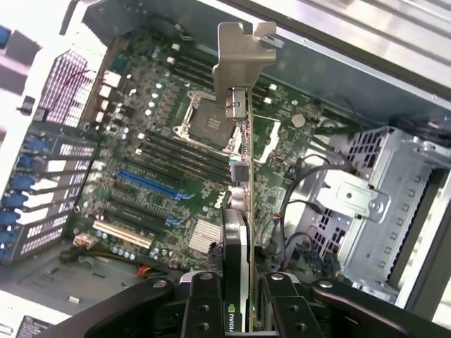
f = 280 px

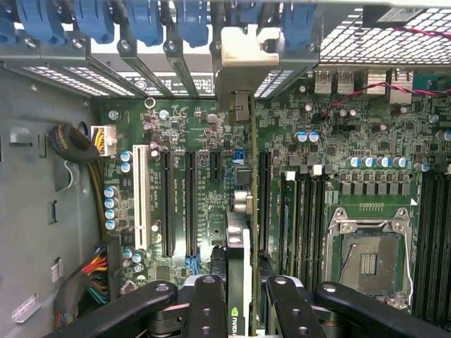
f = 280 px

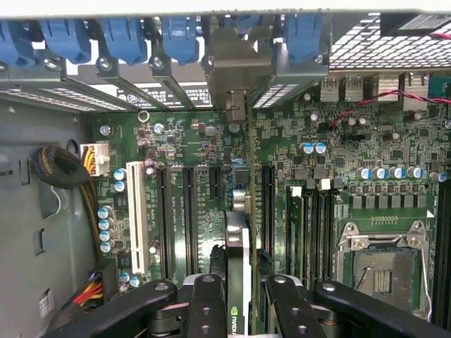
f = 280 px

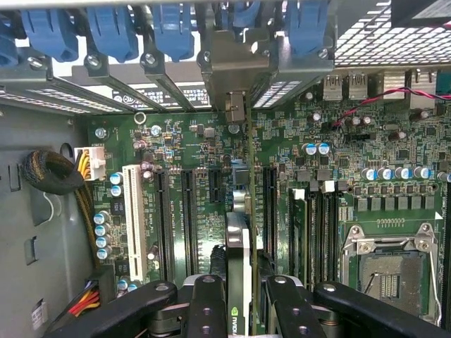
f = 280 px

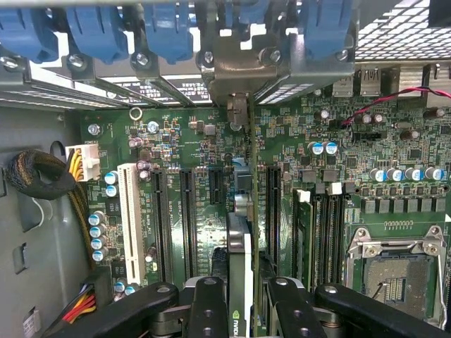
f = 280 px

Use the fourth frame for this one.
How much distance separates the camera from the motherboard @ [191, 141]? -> 0.209 m
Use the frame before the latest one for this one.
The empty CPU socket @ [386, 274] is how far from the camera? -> 0.218 m
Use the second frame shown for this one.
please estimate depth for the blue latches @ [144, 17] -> 0.105 m
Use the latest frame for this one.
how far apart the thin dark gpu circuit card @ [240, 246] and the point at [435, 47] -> 0.133 m
